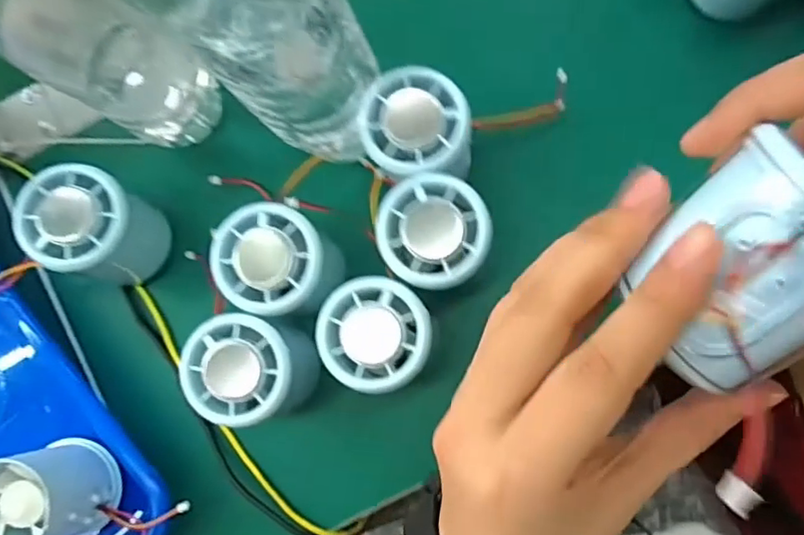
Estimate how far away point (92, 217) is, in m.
0.304
